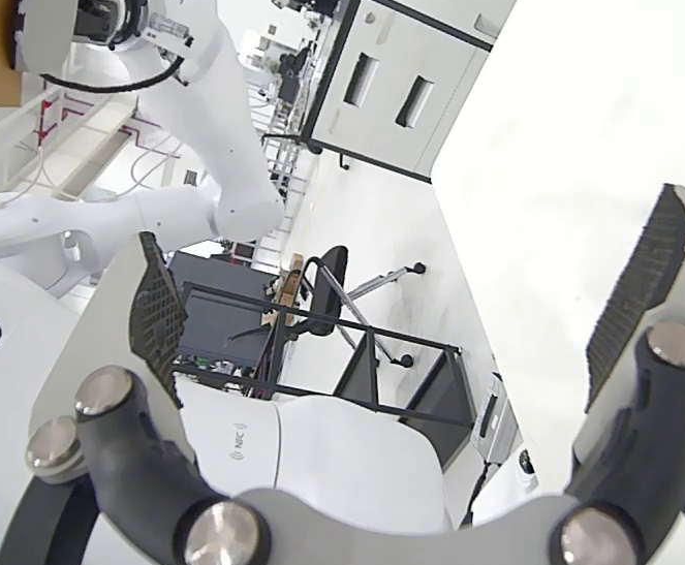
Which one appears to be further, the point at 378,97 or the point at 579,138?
the point at 378,97

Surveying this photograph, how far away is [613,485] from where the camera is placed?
0.065 metres

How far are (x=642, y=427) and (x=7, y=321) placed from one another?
49.8cm

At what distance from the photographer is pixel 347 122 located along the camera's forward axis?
45.08 inches

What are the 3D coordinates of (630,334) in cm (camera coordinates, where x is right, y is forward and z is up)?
(5.0, 8.3, -1.0)

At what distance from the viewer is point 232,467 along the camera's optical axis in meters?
0.480

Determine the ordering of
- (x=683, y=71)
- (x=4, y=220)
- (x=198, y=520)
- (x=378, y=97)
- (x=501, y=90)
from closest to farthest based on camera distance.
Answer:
(x=198, y=520) → (x=683, y=71) → (x=4, y=220) → (x=501, y=90) → (x=378, y=97)

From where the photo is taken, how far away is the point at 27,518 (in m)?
0.083

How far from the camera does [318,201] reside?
17.219 ft

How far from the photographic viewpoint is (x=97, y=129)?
6.027 meters

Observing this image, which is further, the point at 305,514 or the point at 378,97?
the point at 378,97

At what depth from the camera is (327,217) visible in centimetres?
478.9

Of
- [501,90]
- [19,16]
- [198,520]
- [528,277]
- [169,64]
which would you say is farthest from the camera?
[501,90]

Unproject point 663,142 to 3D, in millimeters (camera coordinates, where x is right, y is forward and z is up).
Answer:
(266, 369, 114)

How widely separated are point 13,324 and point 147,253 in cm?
41.2

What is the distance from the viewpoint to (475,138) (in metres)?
0.734

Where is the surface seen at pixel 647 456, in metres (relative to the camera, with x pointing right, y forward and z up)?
(0.041, 0.066, -0.024)

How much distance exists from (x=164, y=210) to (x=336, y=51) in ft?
1.903

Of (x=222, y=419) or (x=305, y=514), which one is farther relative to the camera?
(x=222, y=419)

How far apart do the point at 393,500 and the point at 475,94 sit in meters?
0.607

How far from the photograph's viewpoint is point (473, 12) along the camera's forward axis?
94.0 cm

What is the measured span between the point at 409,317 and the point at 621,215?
206.5cm

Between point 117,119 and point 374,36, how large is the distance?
602.8 cm
